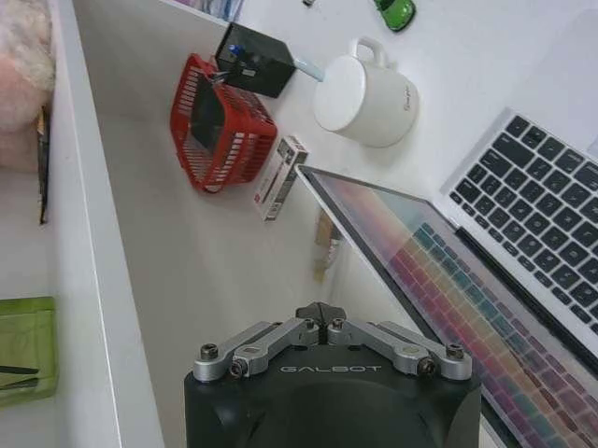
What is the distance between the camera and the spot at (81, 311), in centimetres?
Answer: Roughly 23.6 centimetres.
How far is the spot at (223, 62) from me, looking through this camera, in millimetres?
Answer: Its depth is about 615 millimetres.
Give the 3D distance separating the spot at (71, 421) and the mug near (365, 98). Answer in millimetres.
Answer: Looks like 381 millimetres.
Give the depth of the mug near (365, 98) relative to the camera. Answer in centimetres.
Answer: The camera is 38.8 centimetres from the mug near (365, 98).
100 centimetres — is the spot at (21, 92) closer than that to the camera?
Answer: Yes
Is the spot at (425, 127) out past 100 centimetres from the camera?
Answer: No
